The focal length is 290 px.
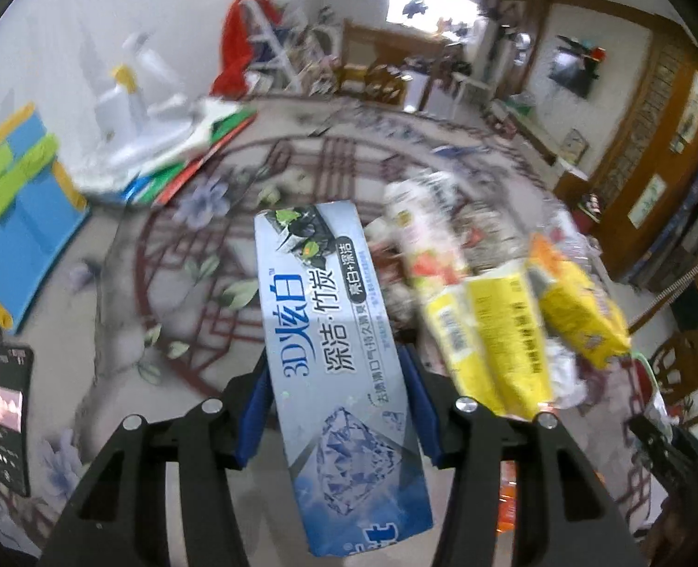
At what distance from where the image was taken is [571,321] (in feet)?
0.560

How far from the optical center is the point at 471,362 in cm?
17.4

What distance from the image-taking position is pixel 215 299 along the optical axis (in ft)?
0.744

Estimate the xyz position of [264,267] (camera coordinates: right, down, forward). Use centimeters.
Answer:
(-3.1, -0.6, 10.2)

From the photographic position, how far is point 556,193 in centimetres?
199.0

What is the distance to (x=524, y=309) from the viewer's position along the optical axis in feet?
0.582

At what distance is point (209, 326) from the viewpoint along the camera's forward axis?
212 mm

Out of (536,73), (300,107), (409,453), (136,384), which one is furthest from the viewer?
(536,73)

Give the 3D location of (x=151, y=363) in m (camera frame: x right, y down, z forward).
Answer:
(-0.158, 0.065, 0.183)

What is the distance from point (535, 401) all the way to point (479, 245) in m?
0.155

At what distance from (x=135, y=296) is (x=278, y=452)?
18.9cm

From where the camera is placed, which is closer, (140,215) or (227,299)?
(227,299)

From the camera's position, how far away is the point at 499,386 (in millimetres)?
166

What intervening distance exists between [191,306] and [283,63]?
98.7 centimetres

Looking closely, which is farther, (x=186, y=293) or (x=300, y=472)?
(x=186, y=293)

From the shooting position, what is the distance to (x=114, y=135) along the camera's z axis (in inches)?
9.66

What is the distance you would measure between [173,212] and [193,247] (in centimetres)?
7.1
